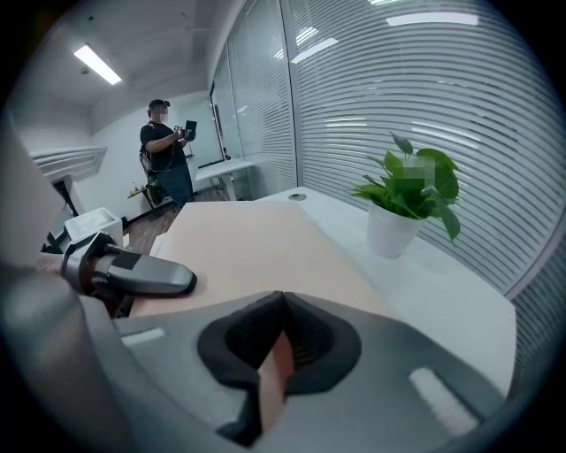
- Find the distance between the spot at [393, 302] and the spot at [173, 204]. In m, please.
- about 4.030 meters
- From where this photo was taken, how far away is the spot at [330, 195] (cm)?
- about 65.8 centimeters
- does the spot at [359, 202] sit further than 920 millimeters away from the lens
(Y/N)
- N
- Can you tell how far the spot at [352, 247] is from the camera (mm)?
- about 257 millimeters
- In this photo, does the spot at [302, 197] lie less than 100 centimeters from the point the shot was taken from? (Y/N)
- Y
